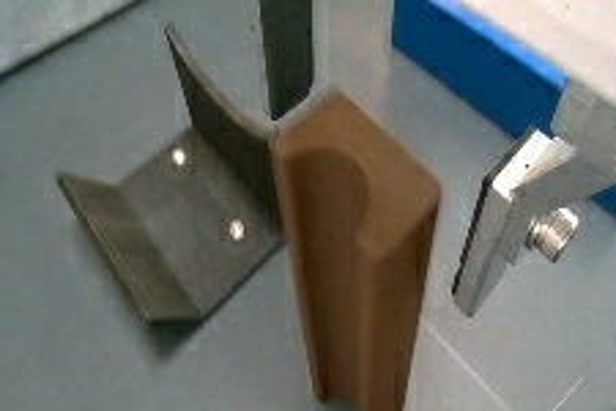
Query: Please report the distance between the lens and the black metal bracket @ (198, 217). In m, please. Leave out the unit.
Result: 0.307
